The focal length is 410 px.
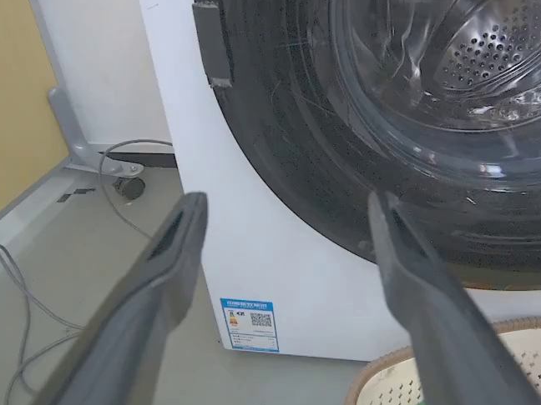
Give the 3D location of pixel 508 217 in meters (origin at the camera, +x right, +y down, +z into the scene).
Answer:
(0.214, 0.014, 0.354)

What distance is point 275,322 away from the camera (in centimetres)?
54.6

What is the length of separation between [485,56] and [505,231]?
0.518 ft

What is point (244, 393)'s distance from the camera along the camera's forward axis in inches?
23.08

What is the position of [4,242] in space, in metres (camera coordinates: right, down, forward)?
(-0.583, 0.088, 0.926)

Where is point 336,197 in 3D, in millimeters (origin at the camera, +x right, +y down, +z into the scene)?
(59, -4, 369)

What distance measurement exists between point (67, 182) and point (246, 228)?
2.705 ft

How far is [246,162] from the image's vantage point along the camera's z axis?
1.305 ft

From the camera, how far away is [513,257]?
1.196 feet

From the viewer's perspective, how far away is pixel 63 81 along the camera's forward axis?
3.334ft

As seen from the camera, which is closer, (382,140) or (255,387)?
(382,140)

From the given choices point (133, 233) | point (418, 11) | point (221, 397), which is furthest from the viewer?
point (133, 233)

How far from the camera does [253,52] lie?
12.00 inches

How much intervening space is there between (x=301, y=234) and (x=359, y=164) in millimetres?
114

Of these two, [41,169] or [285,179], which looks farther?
[41,169]

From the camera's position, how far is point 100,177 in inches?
41.48

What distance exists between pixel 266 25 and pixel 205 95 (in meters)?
0.090

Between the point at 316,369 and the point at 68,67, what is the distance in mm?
900

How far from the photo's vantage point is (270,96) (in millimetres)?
325

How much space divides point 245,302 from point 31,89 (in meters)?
0.741

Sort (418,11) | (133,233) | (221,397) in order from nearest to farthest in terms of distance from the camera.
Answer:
(418,11)
(221,397)
(133,233)

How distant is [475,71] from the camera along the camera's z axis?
345 millimetres

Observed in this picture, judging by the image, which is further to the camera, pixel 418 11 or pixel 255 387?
pixel 255 387
